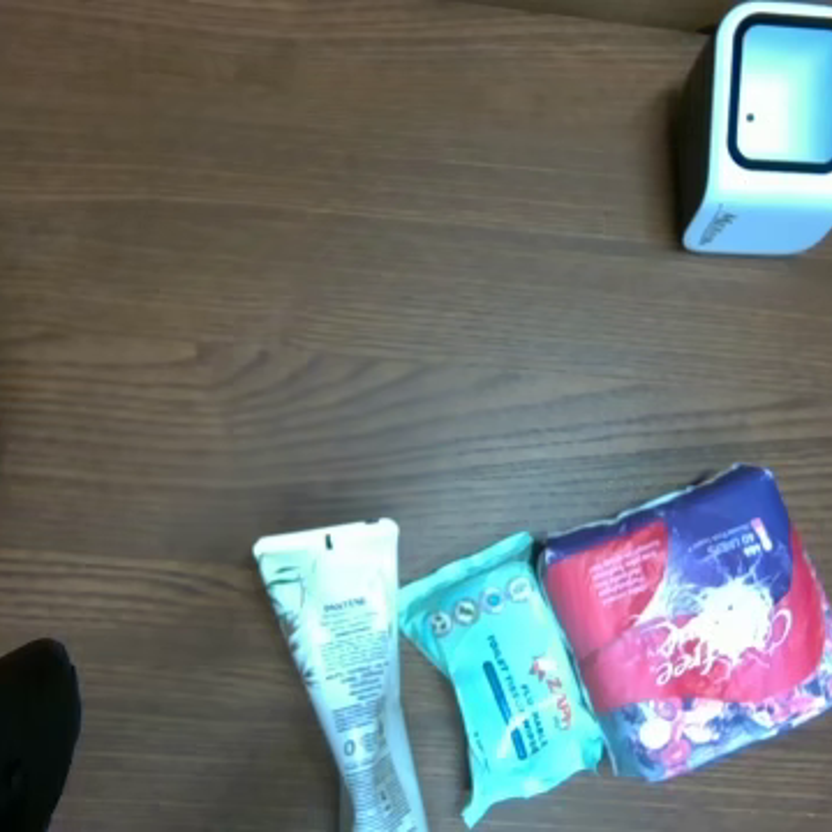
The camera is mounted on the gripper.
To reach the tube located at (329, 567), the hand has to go left.
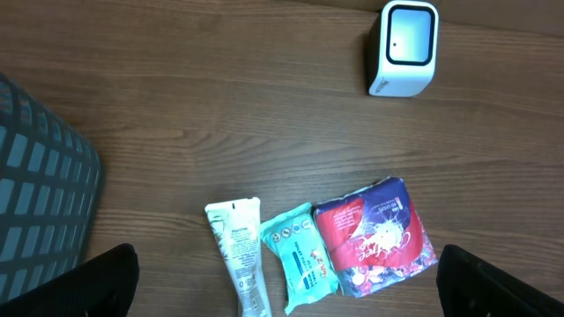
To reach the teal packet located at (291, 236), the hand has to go right.
